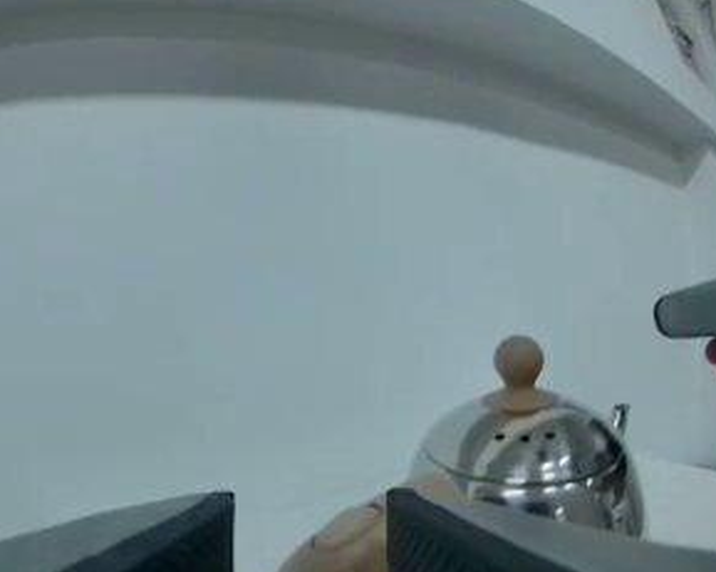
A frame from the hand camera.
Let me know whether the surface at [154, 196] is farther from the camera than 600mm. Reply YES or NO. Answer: NO.
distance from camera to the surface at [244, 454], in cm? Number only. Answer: 42.1
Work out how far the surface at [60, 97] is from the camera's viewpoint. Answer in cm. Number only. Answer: 35.4
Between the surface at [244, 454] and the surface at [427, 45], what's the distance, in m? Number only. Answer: 0.703
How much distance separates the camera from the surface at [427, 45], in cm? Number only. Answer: 59.8
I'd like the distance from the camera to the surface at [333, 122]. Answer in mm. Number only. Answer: 509
